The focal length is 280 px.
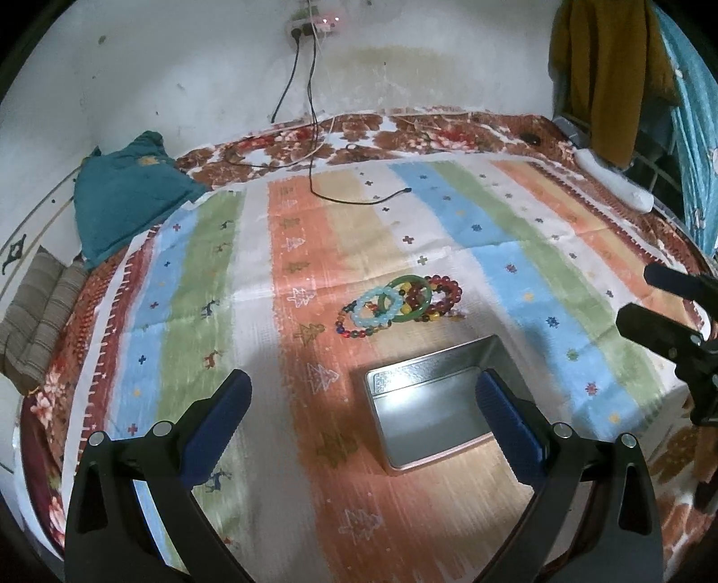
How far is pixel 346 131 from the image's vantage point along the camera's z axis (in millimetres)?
813

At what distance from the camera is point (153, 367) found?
0.299 metres

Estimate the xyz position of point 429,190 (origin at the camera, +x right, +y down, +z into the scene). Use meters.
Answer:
(0.148, -0.238, 0.581)

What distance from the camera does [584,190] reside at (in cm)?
66.1

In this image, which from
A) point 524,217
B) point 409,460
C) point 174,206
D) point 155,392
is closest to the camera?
point 409,460

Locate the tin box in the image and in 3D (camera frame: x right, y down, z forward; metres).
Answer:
(438, 411), at (0.079, 0.121, 0.265)

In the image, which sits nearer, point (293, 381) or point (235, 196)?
point (293, 381)

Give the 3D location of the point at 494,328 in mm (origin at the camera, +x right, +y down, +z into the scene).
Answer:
(172, 42, 334)

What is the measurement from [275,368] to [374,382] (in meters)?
0.124

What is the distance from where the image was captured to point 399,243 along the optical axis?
453mm

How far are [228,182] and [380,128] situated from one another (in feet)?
1.749

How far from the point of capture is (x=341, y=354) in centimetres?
31.7

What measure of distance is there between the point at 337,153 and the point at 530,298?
0.663 m

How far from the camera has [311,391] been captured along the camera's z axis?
28.1 centimetres

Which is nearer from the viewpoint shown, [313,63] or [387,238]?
[387,238]

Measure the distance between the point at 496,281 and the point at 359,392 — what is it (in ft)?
0.867

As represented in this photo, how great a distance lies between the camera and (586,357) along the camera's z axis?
28.7cm

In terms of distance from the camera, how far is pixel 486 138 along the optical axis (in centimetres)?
82.1
